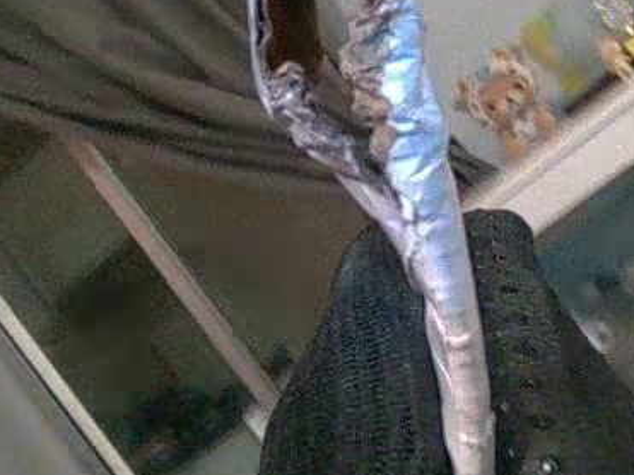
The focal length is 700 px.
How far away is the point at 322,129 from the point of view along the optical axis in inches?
3.02

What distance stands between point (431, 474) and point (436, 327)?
13mm

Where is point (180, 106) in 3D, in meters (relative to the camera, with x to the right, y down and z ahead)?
(-0.247, -0.239, 1.274)

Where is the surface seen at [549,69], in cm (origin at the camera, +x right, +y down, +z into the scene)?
(37.3, -27.1, 107.2)

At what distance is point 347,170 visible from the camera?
75 millimetres

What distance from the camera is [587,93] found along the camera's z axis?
1.06 metres

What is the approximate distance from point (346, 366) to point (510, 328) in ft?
0.05

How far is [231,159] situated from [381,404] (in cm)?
123.3

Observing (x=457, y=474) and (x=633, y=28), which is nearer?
(x=457, y=474)

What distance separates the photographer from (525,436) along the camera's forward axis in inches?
2.26

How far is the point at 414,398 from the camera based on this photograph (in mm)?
61

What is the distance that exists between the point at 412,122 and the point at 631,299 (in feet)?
3.05

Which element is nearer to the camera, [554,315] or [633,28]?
[554,315]

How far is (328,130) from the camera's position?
0.08 meters

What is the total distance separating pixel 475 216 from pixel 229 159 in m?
1.22

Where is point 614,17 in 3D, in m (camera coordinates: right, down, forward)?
(0.465, -0.344, 1.029)

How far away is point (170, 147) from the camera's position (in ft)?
4.26

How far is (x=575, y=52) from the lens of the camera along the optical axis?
106.0 centimetres

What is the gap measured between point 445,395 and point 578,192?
2.864 ft

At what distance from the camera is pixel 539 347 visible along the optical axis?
0.06m
